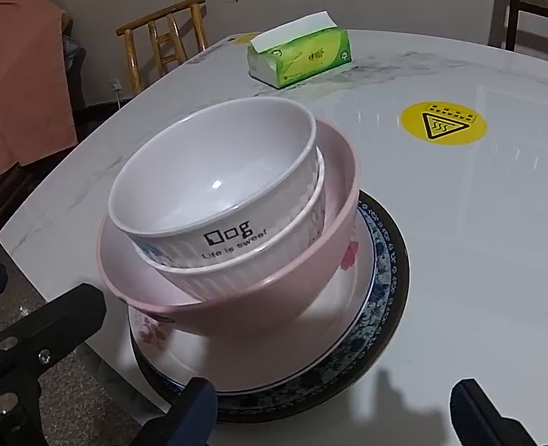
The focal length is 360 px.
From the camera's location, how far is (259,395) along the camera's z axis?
0.179 m

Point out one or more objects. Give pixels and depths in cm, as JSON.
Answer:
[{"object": "dark blue-patterned plate", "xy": [385, 287], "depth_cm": 20.8}, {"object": "pink bowl", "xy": [280, 299], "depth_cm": 15.2}, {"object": "yellow warning sticker", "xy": [442, 122], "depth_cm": 35.7}, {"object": "ribbed white bowl", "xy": [245, 268], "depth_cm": 15.6}]

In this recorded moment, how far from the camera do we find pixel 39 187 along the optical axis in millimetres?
551

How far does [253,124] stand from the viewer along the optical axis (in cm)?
21.8

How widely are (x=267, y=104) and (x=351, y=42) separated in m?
0.492

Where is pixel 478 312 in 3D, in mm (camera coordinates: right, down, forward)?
(133, 55, 201)

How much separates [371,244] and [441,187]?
0.407 feet

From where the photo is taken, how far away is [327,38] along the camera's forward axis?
0.483 meters

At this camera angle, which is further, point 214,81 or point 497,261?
point 214,81

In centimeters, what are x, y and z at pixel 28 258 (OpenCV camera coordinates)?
(-33.8, 3.0, 40.4)

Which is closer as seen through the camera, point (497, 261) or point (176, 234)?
point (176, 234)

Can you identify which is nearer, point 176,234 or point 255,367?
point 176,234

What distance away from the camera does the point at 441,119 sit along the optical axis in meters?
0.362

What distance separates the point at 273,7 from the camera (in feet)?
4.091

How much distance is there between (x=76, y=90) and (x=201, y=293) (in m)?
2.781

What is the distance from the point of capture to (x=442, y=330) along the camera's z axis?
20.1 centimetres

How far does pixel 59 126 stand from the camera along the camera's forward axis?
6.213 feet

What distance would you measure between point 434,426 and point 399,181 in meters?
0.209
